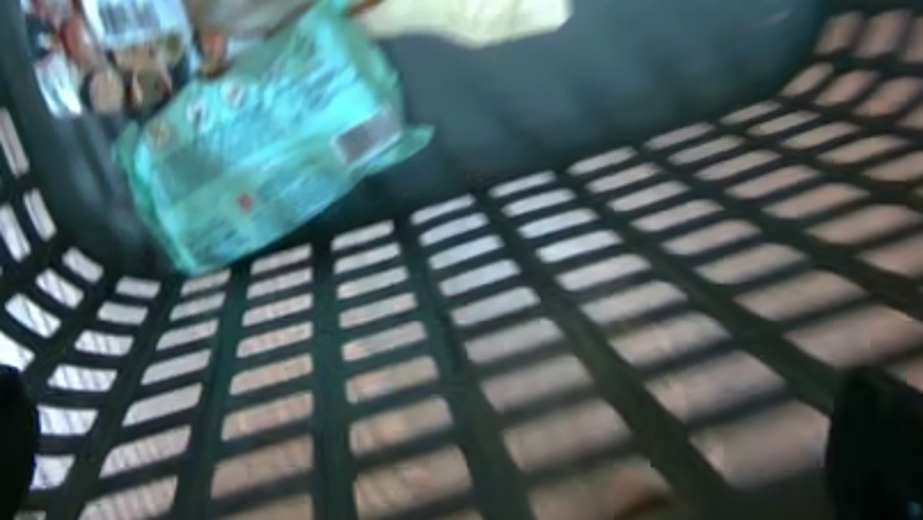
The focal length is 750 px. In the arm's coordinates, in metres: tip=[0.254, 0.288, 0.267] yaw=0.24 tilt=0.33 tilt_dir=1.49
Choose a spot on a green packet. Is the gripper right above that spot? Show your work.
Green packet: pixel (269, 138)
Going straight down, the gripper lands at: (336, 154)
Gap right in the picture ≈ -0.028 m
Gap up in the picture ≈ 0.008 m
Picture right, in the arm's axes = (cos(yaw), sin(yaw)) = (cos(0.24), sin(0.24)) = (0.971, 0.238)
Picture up, in the arm's axes = (-sin(yaw), cos(yaw)) = (-0.238, 0.971)
Move = gap right · picture right + gap up · picture up = -0.028 · (0.971, 0.238) + 0.008 · (-0.238, 0.971) = (-0.029, 0.001) m
Goal = tip + move = (0.254, 0.288) + (-0.029, 0.001) = (0.225, 0.289) m
Distance to move = √((-0.029)² + 0.001²) = 0.029 m
Lined up (within 0.02 m)? 0.029 ≥ 0.02, so no
